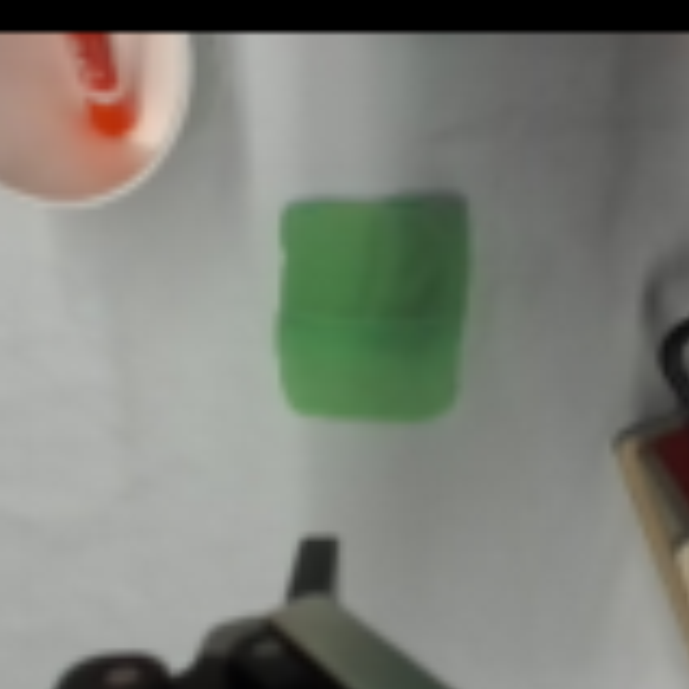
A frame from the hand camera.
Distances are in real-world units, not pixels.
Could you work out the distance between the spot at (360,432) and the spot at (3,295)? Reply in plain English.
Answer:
18.1 centimetres or so.
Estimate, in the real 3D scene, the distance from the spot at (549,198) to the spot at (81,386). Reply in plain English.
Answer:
Roughly 23.8 centimetres in a straight line.
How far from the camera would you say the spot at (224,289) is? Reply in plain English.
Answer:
It's about 37.6 centimetres away.
